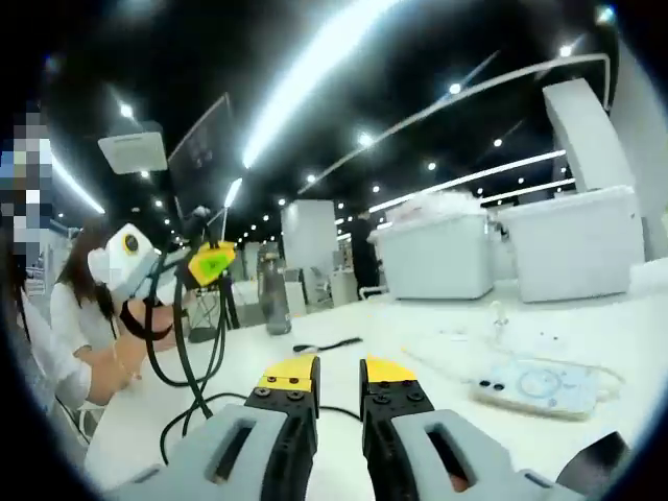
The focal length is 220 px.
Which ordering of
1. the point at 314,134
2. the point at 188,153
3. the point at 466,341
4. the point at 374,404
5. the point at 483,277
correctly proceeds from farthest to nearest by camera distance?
the point at 314,134
the point at 188,153
the point at 483,277
the point at 466,341
the point at 374,404

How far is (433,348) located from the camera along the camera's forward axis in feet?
1.07

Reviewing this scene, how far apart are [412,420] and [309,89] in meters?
2.92

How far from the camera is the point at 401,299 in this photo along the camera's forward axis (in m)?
0.81

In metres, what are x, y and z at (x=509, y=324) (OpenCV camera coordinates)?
(0.323, 0.144, 0.327)

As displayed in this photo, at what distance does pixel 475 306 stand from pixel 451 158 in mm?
4362

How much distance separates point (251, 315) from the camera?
182.7 centimetres

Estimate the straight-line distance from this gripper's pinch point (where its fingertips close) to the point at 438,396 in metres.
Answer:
0.16

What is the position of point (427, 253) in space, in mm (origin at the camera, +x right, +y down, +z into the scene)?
(260, 7, 667)

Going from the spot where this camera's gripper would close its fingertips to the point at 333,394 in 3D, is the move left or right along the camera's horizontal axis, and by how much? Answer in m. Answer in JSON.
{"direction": "left", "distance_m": 0.026}

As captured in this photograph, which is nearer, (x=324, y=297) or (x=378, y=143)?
(x=378, y=143)

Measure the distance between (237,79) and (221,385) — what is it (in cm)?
259.1

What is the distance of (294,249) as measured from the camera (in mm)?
5005

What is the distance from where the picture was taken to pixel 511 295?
0.51m

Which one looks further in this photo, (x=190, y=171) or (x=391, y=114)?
(x=391, y=114)

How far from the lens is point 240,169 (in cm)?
70.1

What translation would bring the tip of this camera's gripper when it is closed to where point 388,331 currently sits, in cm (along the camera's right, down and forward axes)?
(8.5, 12.3, 33.4)

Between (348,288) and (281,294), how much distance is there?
3.39m

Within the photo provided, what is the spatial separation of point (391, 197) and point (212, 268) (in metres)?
5.56

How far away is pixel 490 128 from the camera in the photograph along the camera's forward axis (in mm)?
2796

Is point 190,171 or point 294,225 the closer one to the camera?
point 190,171

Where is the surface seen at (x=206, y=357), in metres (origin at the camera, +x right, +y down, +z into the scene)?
(-0.294, 0.225, 0.357)

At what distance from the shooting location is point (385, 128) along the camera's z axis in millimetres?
3037

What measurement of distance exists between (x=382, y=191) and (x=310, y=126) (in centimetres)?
292.5

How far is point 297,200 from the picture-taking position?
519.7 centimetres

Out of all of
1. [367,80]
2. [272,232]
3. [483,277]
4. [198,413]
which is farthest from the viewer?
[272,232]

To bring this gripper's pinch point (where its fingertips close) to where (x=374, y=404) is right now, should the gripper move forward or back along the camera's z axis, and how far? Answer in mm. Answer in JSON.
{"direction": "back", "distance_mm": 62}
